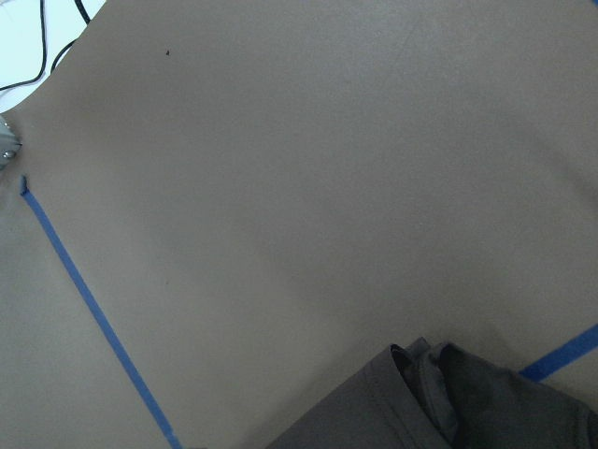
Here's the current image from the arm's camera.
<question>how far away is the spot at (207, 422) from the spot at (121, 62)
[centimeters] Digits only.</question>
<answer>28.9</answer>
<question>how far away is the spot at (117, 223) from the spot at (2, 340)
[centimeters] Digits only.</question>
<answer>17.9</answer>
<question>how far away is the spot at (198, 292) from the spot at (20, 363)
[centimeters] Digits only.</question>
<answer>21.0</answer>
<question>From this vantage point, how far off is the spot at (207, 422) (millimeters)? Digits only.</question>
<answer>320</answer>
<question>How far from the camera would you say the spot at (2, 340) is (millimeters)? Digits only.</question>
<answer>404</answer>
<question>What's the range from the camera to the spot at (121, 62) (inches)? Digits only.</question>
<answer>13.7</answer>
